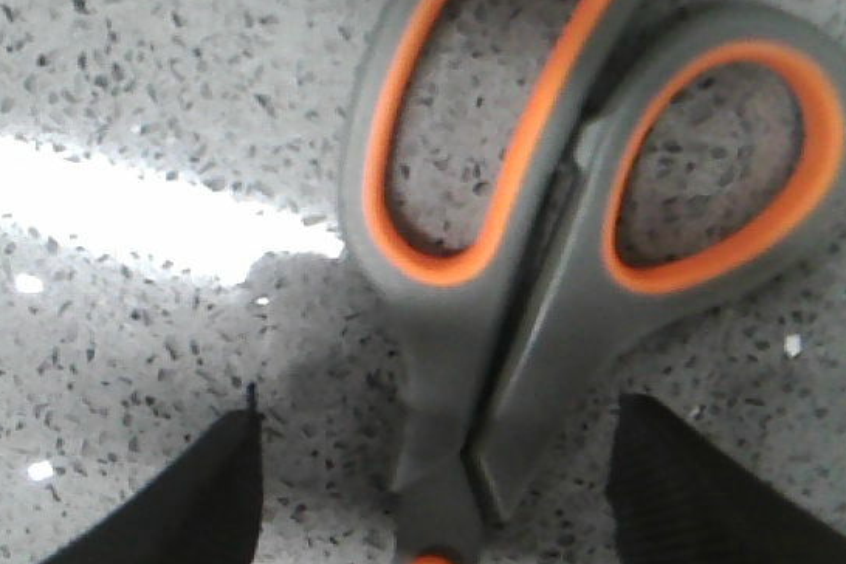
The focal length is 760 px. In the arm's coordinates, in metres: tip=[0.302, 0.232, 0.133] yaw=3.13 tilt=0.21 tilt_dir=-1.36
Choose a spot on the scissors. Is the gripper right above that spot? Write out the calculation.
Scissors: at (495, 378)
Where the gripper would land: (447, 436)
Gap right in the image ≈ 0.009 m
Gap up in the image ≈ 0.009 m
Image right, in the arm's axes = (cos(yaw), sin(yaw)) = (cos(3.13), sin(3.13)) = (-1.000, 0.012)
Image up, in the arm's axes = (-sin(yaw), cos(yaw)) = (-0.012, -1.000)
Move = gap right × image right + gap up × image up = 0.009 × (-1.000, 0.012) + 0.009 × (-0.012, -1.000) = (-0.009, -0.009) m
Goal = tip + move = (0.302, 0.232) + (-0.009, -0.009) = (0.293, 0.223) m
Length of the move = √((-0.009)² + (-0.009)²) = 0.013 m
Lined up (within 0.02 m)? 0.013 < 0.02, so yes
